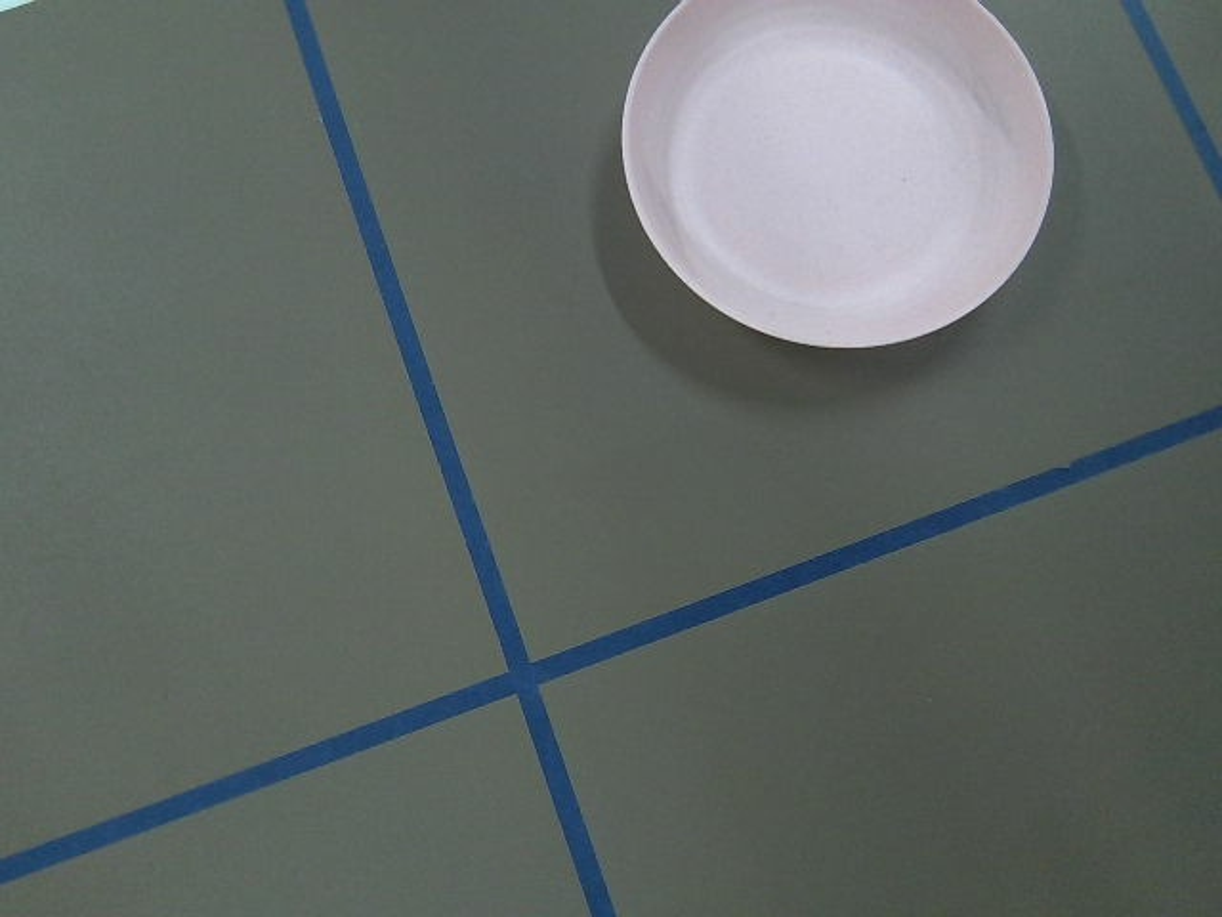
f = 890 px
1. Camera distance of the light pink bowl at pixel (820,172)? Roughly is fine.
Its depth is about 43 cm.
